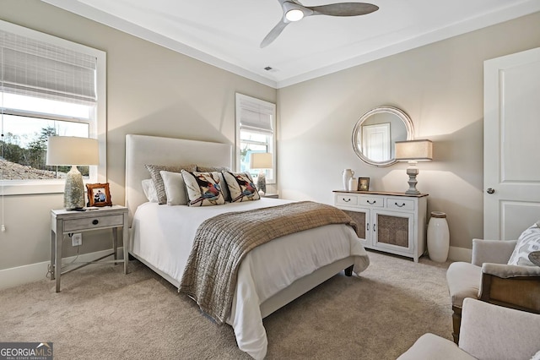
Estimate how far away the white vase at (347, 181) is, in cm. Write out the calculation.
Edge pixels: (348, 168), (346, 191)
Physical size: about 33.8 cm
Size in pixels = sqrt((348 - 346)^2 + (191 - 168)^2) = 23 px
Focal length: about 260 px
Distance = focal length * physical size / size in pixels = 260 * 33.8 / 23 = 382.1 cm
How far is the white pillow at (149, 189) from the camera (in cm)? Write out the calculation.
Edge pixels: (145, 179), (153, 203)
Physical size: about 29.7 cm
Size in pixels = sqrt((153 - 145)^2 + (203 - 179)^2) = 25 px
Distance = focal length * physical size / size in pixels = 260 * 29.7 / 25 = 308.9 cm
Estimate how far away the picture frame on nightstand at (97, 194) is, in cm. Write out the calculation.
Edge pixels: (87, 195), (111, 195)
Physical size: about 24.8 cm
Size in pixels = 111 - 87 = 24 px
Distance = focal length * physical size / size in pixels = 260 * 24.8 / 24 = 268.7 cm
